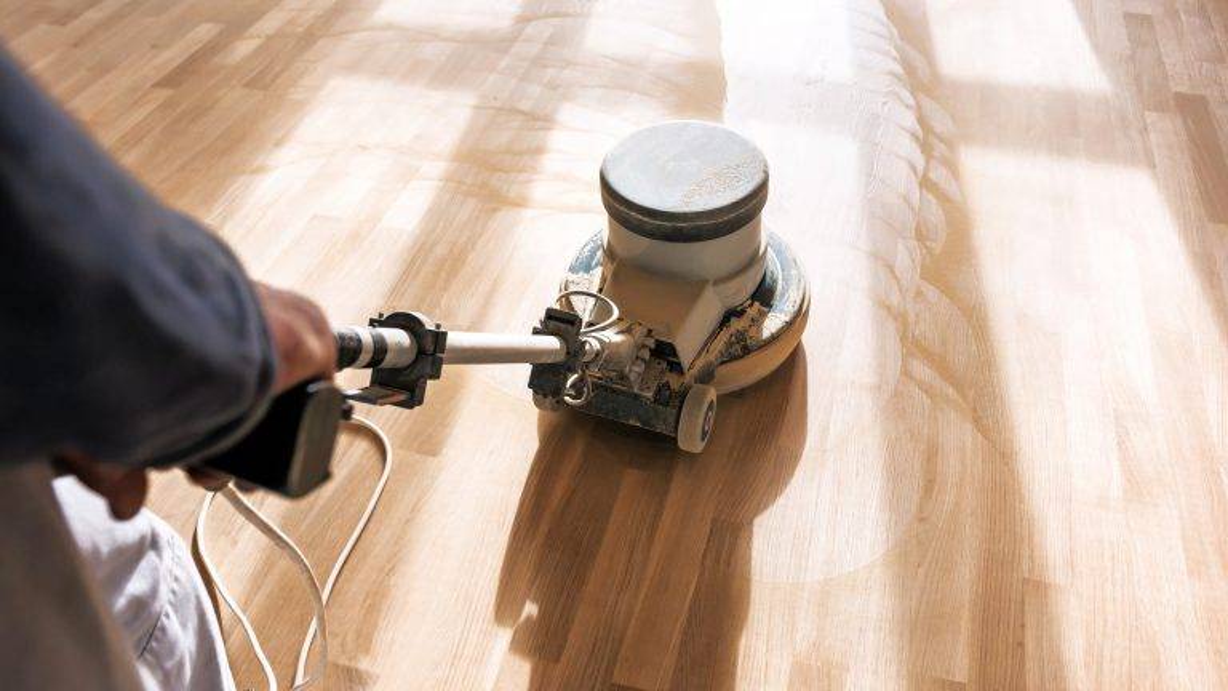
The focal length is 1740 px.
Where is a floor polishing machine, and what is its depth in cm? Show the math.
Pixel: (602, 322)
Edge pixels: (213, 466), (779, 240)
Size in pixels = √((779 - 213)² + (466 - 240)²) = 609 px
Real size ≈ 85.0 cm
Depth = focal length · real size / size in pixels = 1740 · 85.0 / 609 = 242.9 cm
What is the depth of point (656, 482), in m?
2.536
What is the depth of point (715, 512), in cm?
248.4
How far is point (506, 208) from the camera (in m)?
3.122
